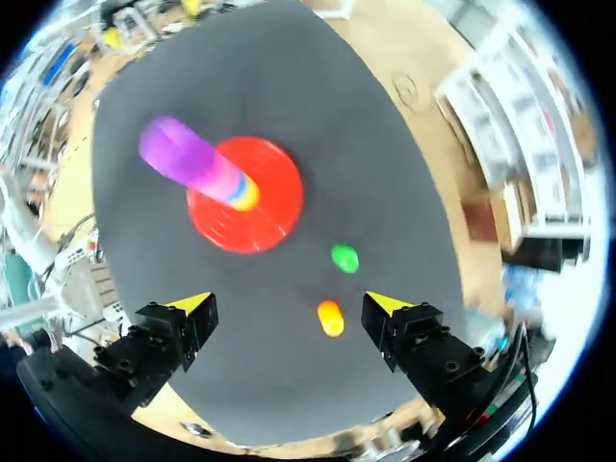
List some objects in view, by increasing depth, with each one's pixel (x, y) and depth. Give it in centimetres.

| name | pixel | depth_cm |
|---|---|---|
| green object | [344, 256] | 25.1 |
| orange object | [329, 314] | 26.3 |
| red plate | [258, 229] | 27.7 |

